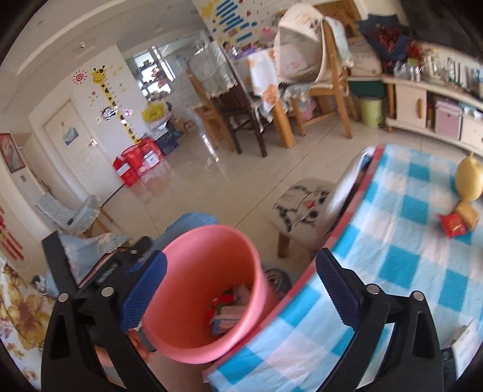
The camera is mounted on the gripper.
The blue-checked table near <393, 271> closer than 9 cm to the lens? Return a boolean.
False
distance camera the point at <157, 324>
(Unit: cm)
Roughly 21.6 cm.
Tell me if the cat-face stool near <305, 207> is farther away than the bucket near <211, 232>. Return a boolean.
True
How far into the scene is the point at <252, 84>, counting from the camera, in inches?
Roughly 41.0 in from the viewpoint.
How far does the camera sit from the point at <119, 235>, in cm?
That's 68.0 cm.
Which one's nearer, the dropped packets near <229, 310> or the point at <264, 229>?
the dropped packets near <229, 310>
